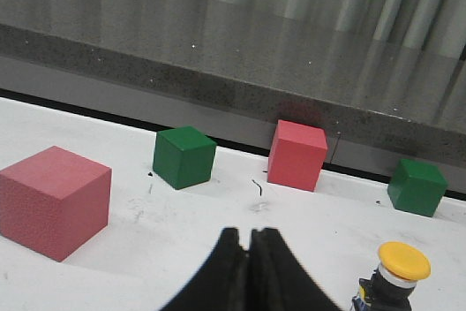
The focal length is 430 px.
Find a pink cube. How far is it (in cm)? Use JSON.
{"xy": [53, 193], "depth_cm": 31.5}
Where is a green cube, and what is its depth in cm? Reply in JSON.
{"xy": [184, 153], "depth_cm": 44.5}
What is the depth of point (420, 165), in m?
0.55
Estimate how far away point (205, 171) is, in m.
0.48
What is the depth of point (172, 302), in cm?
7.9
